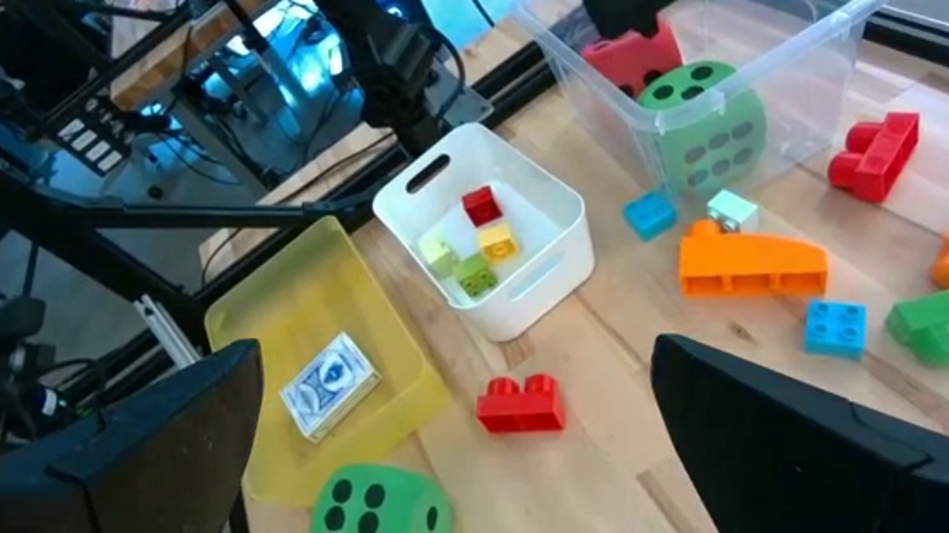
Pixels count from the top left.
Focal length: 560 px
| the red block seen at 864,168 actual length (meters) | 0.068 |
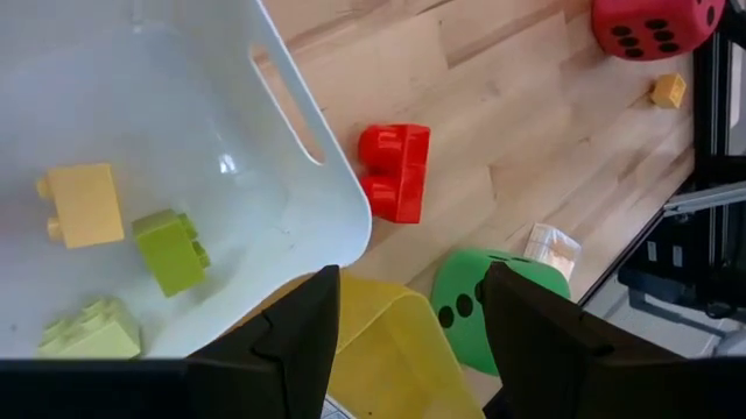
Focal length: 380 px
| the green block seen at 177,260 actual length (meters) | 0.040 |
